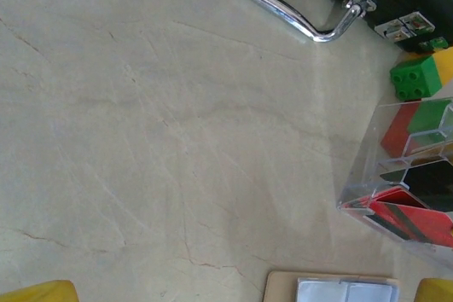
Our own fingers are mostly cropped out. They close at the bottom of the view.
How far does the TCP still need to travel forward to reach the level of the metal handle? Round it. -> approx. 8 in
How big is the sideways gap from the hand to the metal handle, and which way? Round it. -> 3 in right
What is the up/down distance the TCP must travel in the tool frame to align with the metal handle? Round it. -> 3 in up
